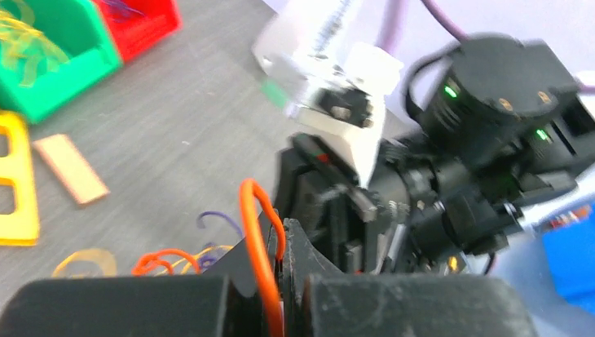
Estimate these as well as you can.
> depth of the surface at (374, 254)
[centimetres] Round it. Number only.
22
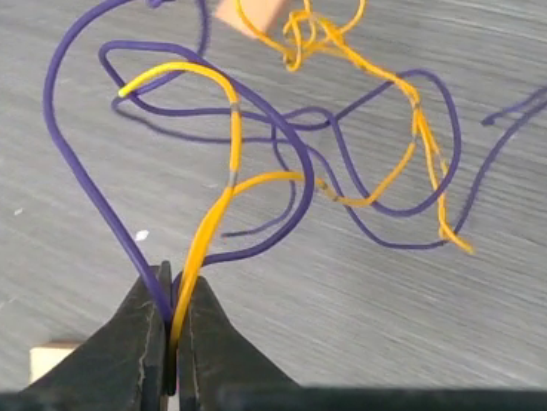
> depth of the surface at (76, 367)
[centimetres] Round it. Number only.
8
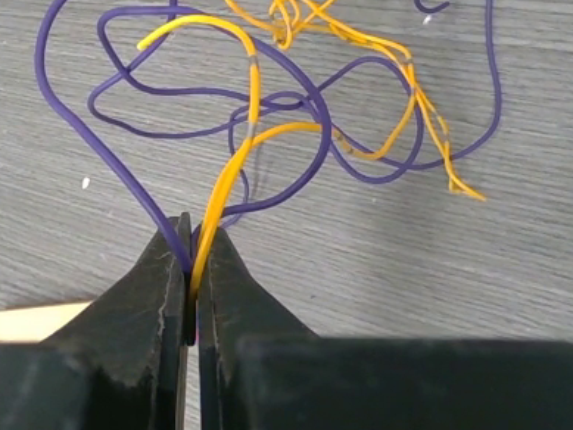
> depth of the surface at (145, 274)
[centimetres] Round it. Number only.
11
